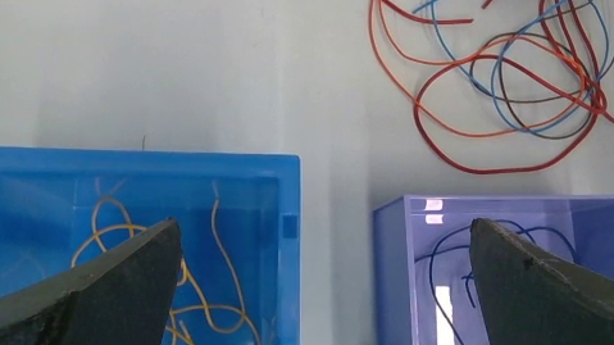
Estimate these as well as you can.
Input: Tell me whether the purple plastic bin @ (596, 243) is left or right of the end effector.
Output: right
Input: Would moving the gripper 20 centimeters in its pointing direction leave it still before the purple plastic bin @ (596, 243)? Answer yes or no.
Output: no
